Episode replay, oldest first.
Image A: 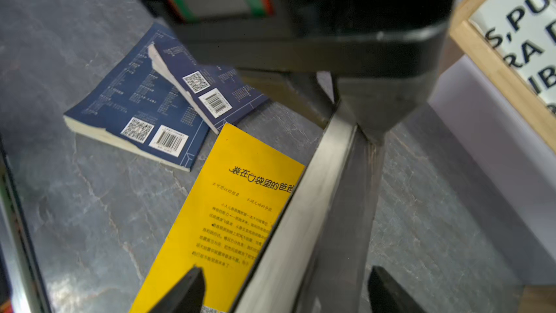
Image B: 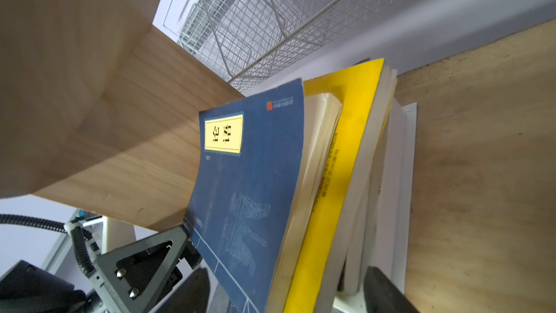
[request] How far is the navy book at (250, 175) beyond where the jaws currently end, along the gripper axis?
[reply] Approximately 77 mm
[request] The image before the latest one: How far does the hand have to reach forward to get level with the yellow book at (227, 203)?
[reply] Approximately 131 mm
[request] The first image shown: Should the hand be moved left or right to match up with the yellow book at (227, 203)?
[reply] Left
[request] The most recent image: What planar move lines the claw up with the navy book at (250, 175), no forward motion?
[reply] 24 mm to the left and 1 mm up
